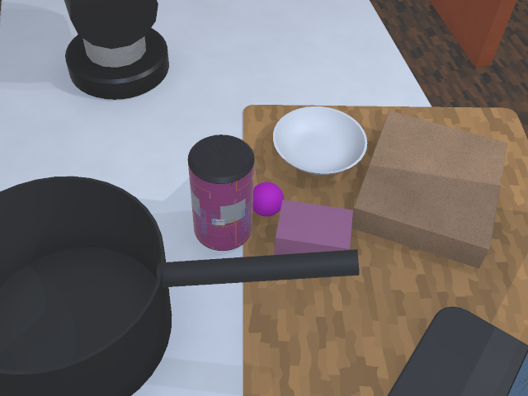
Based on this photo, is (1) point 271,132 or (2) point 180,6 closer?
(1) point 271,132

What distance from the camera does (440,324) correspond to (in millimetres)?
611

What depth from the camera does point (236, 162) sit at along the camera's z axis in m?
0.59

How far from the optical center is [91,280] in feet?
2.09

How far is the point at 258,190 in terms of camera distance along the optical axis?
67.9 cm

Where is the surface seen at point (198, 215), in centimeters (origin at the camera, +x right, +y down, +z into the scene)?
(-6.9, 1.9, 63.3)

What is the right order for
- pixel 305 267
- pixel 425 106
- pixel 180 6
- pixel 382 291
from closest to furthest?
pixel 305 267
pixel 382 291
pixel 425 106
pixel 180 6

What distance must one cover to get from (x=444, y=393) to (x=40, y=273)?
42.5 cm

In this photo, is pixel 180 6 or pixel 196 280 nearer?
pixel 196 280

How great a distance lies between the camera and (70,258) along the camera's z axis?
65.4cm

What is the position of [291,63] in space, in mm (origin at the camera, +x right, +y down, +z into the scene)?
(41, -197, 887)

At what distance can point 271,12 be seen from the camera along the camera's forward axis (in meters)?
0.97

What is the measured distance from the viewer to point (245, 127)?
31.32 inches

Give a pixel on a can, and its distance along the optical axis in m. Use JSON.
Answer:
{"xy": [222, 190], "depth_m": 0.586}

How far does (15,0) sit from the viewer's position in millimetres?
963

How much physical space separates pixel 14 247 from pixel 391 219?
0.40m

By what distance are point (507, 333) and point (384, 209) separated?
0.18 meters

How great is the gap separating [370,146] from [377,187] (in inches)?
4.35

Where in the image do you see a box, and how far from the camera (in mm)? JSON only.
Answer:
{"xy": [432, 189], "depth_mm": 688}
